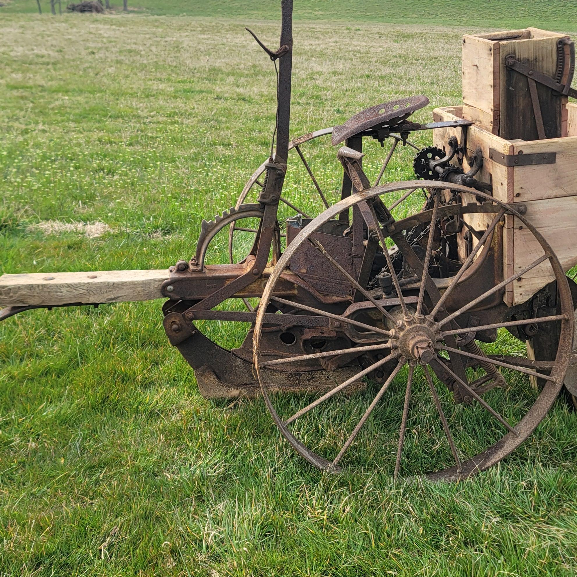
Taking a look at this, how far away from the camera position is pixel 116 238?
6.18 meters

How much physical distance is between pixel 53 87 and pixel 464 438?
13.4 m

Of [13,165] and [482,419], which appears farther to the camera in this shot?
[13,165]

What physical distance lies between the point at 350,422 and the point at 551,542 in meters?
1.14

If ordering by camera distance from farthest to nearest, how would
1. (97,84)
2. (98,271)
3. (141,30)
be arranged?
1. (141,30)
2. (97,84)
3. (98,271)

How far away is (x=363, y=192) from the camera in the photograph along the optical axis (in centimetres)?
296

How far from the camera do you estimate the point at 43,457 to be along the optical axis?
11.5 feet

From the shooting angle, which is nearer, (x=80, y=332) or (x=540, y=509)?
(x=540, y=509)

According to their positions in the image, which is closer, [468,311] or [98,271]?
[468,311]

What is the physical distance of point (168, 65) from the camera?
18.5 metres

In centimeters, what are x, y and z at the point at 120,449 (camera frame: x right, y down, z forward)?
(-81, 77, 356)

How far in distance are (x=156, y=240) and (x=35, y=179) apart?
2.62 meters

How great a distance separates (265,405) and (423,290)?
99 cm

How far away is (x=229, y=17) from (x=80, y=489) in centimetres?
4177

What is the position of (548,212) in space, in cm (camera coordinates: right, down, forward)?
(117, -34, 320)

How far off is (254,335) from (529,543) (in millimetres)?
1345

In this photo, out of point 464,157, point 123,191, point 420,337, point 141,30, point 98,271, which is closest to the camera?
point 420,337

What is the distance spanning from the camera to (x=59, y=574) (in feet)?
9.33

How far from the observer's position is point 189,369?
4.20 m

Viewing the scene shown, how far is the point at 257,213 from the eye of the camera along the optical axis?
12.5 ft

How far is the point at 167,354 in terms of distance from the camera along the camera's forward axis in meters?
4.40

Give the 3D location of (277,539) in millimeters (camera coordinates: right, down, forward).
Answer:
(-43, 1012, 2990)

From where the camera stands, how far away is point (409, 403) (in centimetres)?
377
